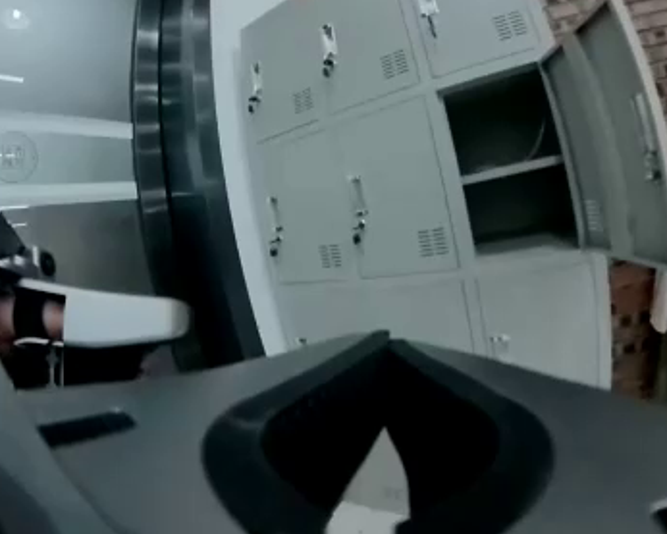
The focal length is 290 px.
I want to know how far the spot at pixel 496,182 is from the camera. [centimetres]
83.3 centimetres
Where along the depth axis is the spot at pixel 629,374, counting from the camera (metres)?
0.799 metres
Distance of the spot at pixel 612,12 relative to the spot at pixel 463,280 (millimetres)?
591 millimetres
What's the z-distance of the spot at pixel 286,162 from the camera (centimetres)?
82.2 centimetres
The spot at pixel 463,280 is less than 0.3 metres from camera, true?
no
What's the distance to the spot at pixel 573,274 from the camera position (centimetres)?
50.5 centimetres
